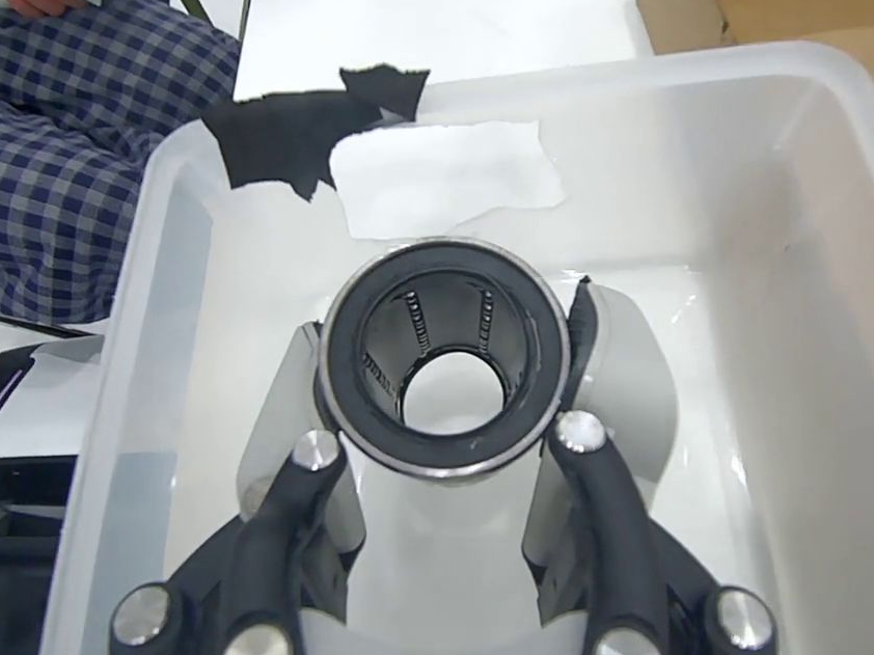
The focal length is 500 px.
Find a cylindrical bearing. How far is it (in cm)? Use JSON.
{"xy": [358, 407], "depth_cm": 9.9}
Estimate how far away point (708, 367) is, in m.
0.19
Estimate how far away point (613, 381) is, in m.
0.10
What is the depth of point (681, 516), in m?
0.18
